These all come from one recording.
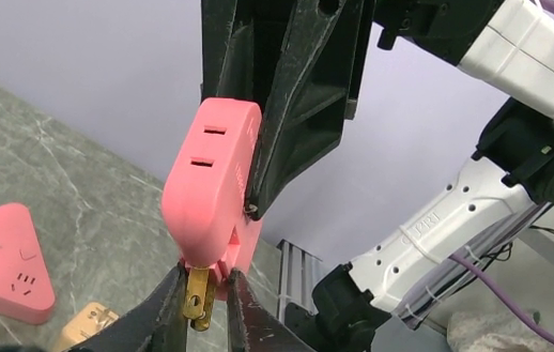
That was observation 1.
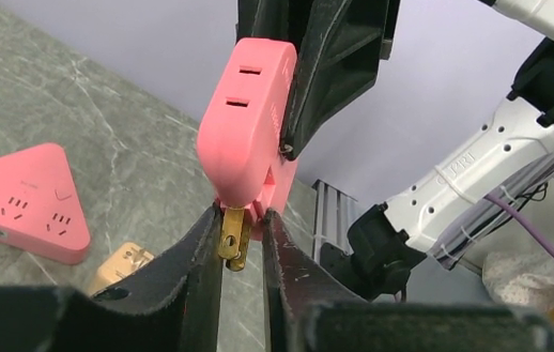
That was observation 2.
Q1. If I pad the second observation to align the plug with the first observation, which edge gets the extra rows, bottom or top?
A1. top

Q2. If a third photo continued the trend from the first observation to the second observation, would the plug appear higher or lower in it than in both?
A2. higher

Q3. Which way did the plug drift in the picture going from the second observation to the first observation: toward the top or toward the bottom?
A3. toward the bottom

